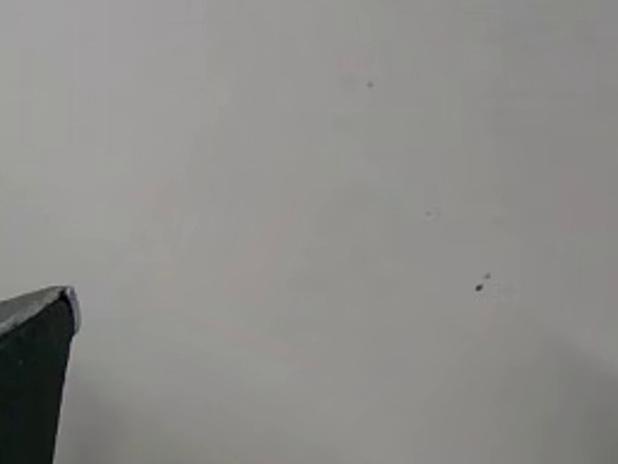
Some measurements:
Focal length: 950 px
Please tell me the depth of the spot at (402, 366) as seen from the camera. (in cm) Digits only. 13.9
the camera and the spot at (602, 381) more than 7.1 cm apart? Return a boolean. true
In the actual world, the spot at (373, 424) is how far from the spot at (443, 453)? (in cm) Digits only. 1.1
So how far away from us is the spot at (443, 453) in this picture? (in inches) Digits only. 5.1
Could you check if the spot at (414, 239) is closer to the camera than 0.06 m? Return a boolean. false
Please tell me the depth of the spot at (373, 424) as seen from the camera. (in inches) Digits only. 5.3
